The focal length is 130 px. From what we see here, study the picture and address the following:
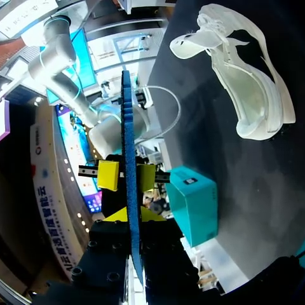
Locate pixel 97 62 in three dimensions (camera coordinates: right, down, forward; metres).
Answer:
(-1.521, -2.687, 3.079)

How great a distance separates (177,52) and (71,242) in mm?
6839

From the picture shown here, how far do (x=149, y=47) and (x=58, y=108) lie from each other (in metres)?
5.47

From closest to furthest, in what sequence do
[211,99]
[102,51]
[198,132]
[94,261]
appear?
[94,261]
[211,99]
[198,132]
[102,51]

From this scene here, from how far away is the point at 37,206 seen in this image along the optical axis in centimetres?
385.3

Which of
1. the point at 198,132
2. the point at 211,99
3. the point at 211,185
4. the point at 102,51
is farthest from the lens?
the point at 102,51

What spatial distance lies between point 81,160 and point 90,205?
8.434 ft

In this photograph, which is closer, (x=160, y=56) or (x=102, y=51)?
(x=160, y=56)

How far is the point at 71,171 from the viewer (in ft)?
19.41

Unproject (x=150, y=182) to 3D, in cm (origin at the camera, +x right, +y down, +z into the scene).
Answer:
(-0.2, 2.7, 11.9)

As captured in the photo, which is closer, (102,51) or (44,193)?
(102,51)

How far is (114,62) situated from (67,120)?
3914mm

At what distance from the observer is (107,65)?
3397mm

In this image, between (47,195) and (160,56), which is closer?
(160,56)

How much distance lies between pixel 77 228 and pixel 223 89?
22.571 ft

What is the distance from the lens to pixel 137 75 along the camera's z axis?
14.231ft

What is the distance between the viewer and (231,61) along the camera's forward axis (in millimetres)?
130

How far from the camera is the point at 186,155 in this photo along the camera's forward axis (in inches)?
28.20

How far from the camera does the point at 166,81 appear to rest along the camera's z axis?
632 millimetres

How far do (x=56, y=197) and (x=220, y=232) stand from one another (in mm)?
5892

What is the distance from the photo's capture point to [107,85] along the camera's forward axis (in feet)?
8.80

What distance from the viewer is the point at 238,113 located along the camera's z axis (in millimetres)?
179

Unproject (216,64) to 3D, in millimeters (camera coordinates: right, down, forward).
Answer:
(100, -131, 153)
